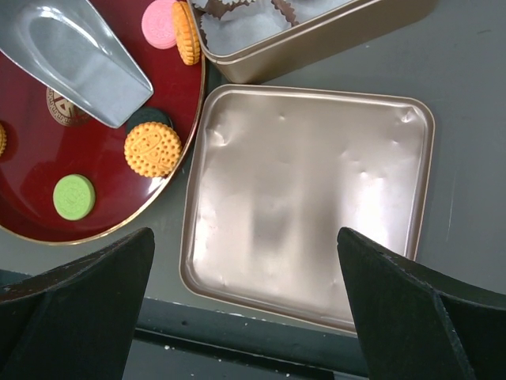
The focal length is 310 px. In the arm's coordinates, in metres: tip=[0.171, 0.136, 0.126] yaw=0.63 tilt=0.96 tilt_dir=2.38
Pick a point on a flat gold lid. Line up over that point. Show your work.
Flat gold lid: at (317, 198)
Where the gripper would land: (281, 225)
Gap right in the picture ≈ 0.030 m
Gap up in the picture ≈ 0.023 m
Picture right, in the arm's axes = (cos(yaw), sin(yaw)) = (cos(0.63), sin(0.63)) = (0.808, 0.589)
Picture up, in the arm's axes = (-sin(yaw), cos(yaw)) = (-0.589, 0.808)
Move = gap right × picture right + gap up × picture up = 0.030 × (0.808, 0.589) + 0.023 × (-0.589, 0.808) = (0.011, 0.036) m
New position = tip + move = (0.171, 0.136) + (0.011, 0.036) = (0.182, 0.172) m
Distance to move = √(0.011² + 0.036²) = 0.038 m
Lined up before the move (within 0.02 m)? 0.038 ≥ 0.02, so no
